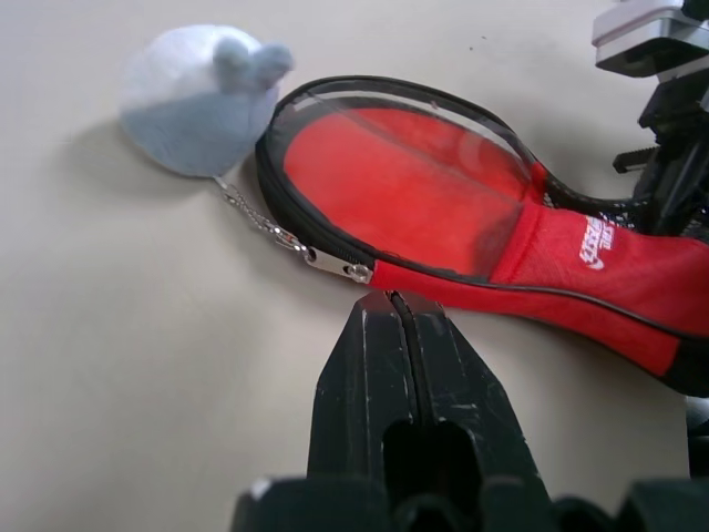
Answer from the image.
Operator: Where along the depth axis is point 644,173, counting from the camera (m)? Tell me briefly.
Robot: Approximately 0.251 m.
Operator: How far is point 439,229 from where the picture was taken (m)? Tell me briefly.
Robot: Approximately 0.220 m.
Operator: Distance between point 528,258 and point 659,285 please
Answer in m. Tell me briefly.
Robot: About 0.063 m, straight-line.
